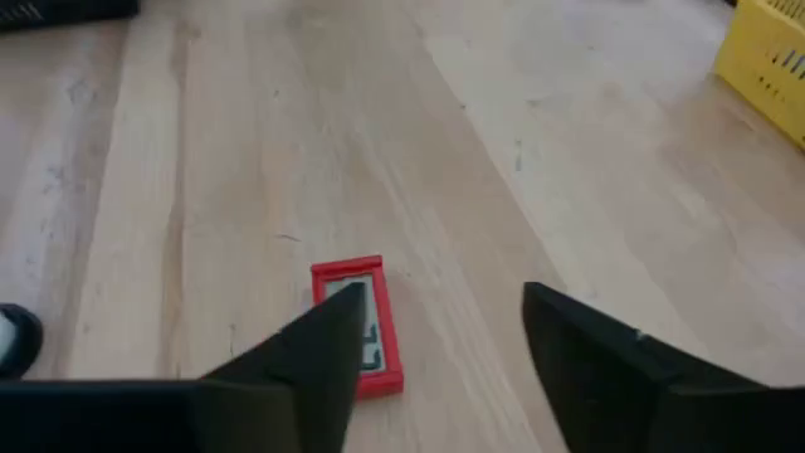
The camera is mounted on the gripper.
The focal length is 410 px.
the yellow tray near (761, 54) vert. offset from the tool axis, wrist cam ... 6.8 cm up
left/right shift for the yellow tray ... 23.0 cm to the right
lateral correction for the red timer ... 4.5 cm to the left
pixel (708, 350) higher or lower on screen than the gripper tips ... lower
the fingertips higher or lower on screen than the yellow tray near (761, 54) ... lower
